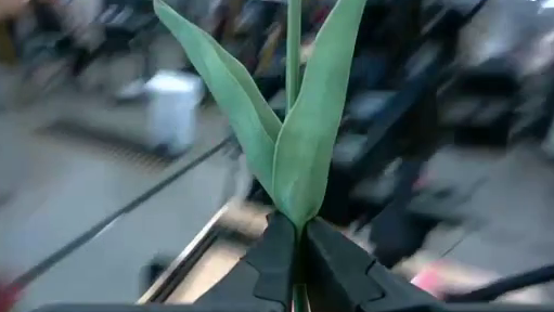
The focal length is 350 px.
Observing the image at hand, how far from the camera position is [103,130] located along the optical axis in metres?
3.447

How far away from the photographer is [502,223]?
294.4 cm

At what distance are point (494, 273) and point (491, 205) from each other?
113.1 cm

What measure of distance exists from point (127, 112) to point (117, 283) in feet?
9.149

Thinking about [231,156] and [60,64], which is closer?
[231,156]

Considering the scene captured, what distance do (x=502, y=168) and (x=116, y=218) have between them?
422.5 cm

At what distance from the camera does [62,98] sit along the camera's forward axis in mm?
4131

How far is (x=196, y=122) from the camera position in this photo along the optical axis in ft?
13.208

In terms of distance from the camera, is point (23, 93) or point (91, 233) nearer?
point (91, 233)

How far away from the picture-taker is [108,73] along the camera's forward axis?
4.549m

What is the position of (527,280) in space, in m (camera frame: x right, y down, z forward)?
(0.439, 0.218, 0.616)

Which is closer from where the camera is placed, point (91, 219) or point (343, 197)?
point (343, 197)

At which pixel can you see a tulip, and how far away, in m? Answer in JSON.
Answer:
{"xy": [298, 124], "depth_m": 0.107}

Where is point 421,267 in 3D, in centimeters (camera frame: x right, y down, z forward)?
(33.0, 25.5, 80.4)

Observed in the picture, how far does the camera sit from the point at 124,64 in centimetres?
468.6

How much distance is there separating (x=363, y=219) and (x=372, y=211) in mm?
52

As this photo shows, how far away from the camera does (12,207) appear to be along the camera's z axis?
2126mm

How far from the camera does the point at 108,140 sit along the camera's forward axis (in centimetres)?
324.9
